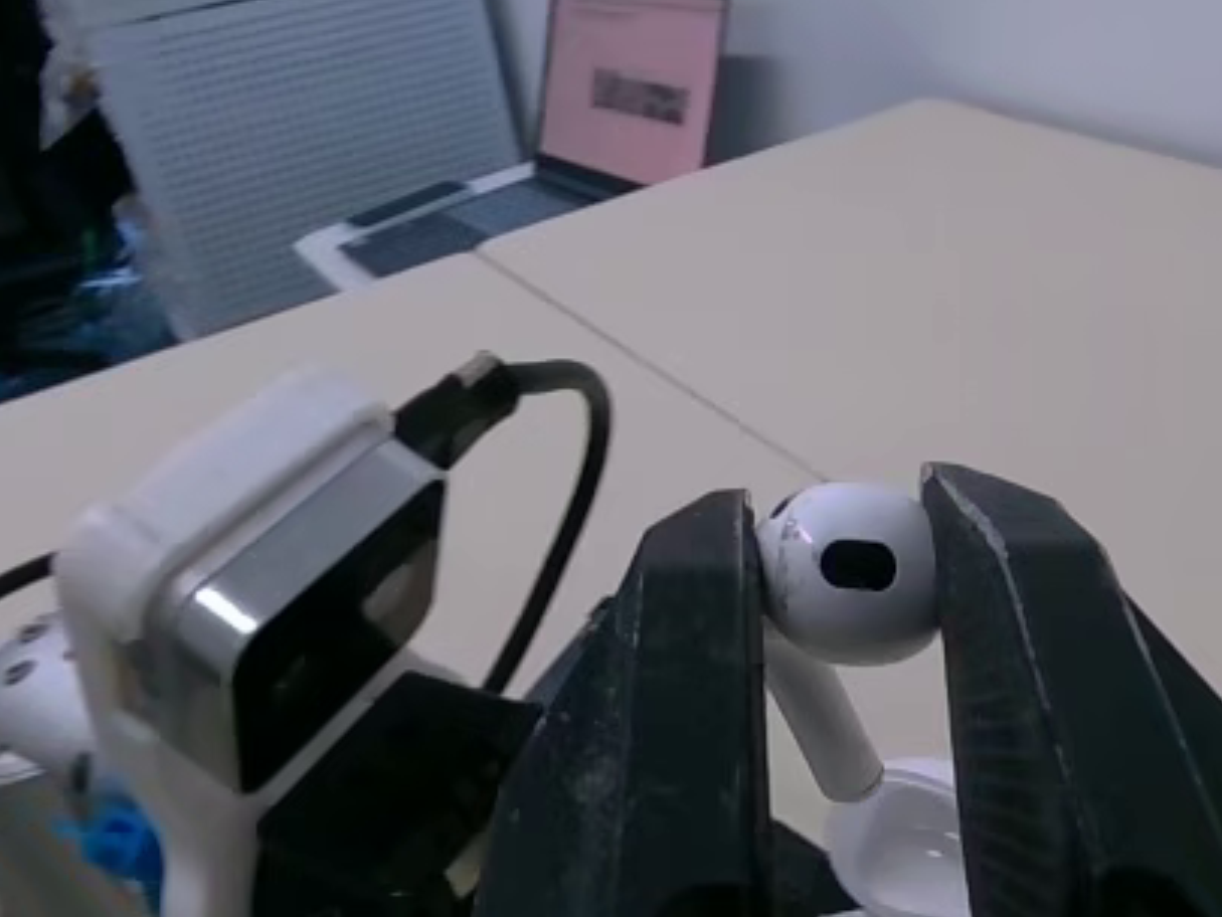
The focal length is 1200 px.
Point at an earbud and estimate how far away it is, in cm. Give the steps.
Position in the image: (849, 547)
Edges: (846, 484), (846, 665)
Apparent span = 665 - 484 = 181 px
Real span ~ 1.5 cm
Distance = focal length * real span / apparent span = 1200 * 1.5 / 181 = 9.9 cm
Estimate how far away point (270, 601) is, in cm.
16.3
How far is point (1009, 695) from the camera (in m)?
0.07
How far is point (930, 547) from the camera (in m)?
0.10
